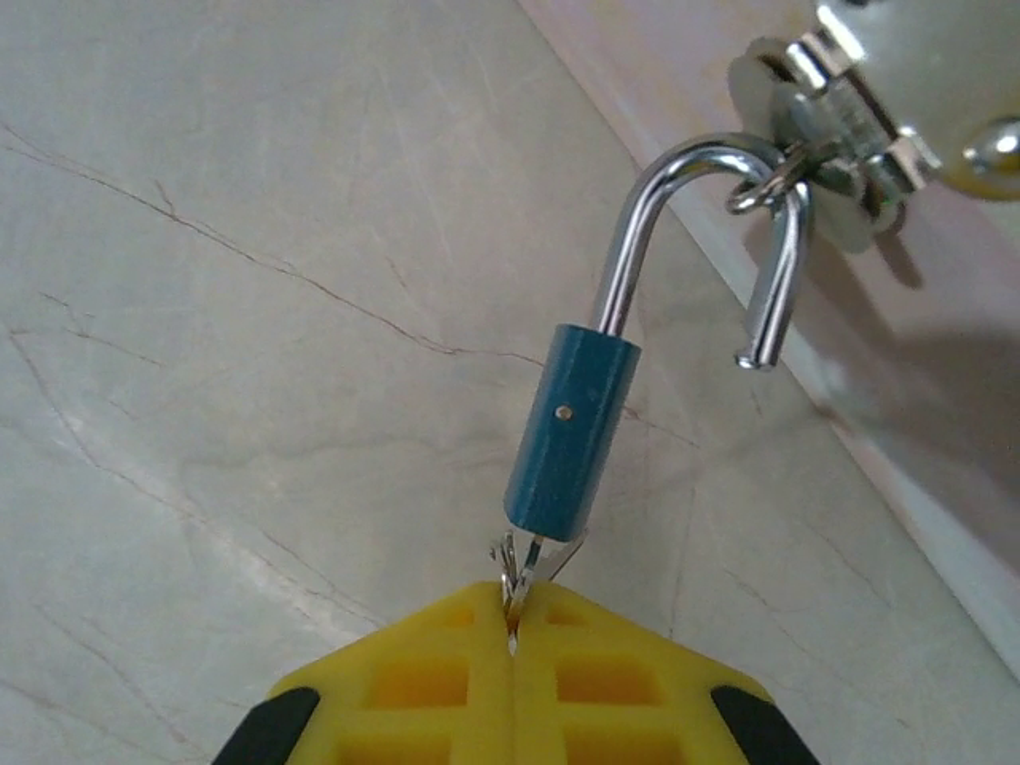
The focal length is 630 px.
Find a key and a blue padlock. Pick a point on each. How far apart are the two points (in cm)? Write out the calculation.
Key: pixel (528, 571), depth: about 8.6 cm
Blue padlock: pixel (571, 431), depth: about 8.1 cm
Difference in the image plane: about 2.0 cm
Depth difference = 8.6 - 8.1 = 0.5 cm
Distance = sqrt(difference in the image plane^2 + depth difference^2) = sqrt(2.0^2 + 0.5^2) = 2.1 cm
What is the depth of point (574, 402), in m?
0.081
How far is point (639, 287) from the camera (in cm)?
11.8
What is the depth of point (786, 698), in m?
0.121
